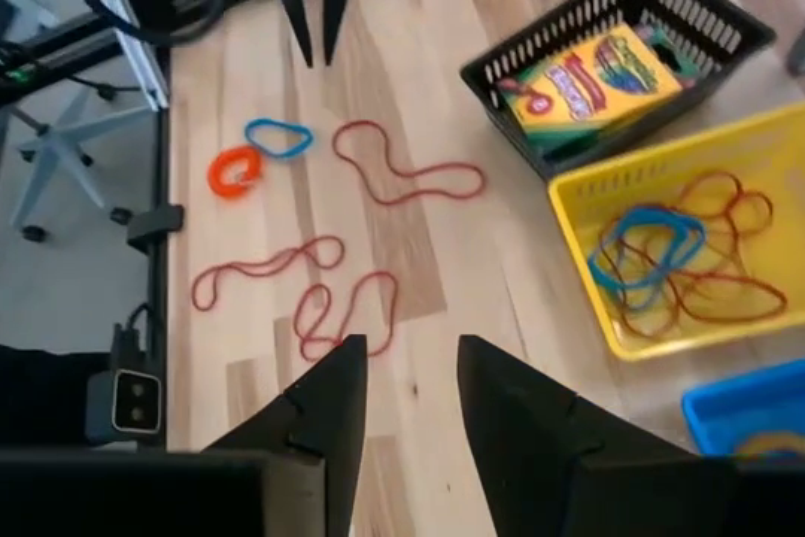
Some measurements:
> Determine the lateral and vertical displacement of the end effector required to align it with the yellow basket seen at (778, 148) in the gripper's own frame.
Go 9.1 inches right and 0.9 inches up.
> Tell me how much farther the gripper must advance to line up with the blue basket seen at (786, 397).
Roughly 4.8 inches.
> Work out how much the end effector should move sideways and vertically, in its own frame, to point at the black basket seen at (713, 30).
The in-plane displacement from the gripper axis to the black basket seen at (713, 30) amounts to 8.3 inches right and 3.6 inches up.
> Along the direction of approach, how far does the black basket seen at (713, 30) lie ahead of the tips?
Still 9.8 inches.
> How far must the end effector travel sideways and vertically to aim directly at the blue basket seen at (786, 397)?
Correction is 8.4 inches right and 3.9 inches down.
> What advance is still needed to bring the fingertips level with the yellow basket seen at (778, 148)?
I'd say 7.7 inches.
